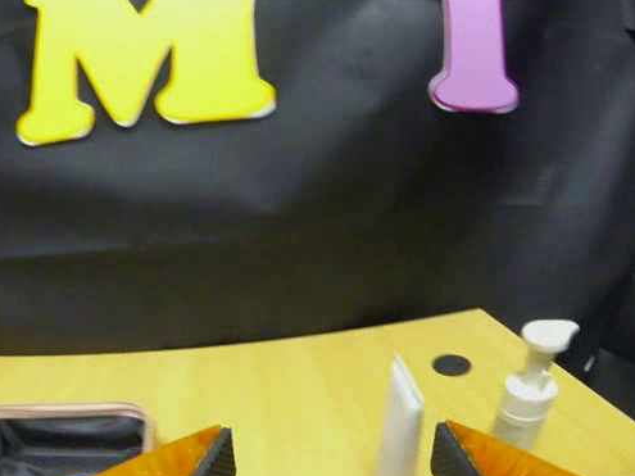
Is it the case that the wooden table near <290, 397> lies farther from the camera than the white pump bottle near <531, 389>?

Yes.

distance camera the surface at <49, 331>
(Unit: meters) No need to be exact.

I'd say 0.49 meters.

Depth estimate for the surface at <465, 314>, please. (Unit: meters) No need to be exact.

That's 0.61 meters.

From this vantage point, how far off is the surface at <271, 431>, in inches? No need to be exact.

It's about 15 inches away.

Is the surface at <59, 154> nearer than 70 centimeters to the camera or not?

Yes.

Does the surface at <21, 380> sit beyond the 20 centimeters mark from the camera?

Yes.

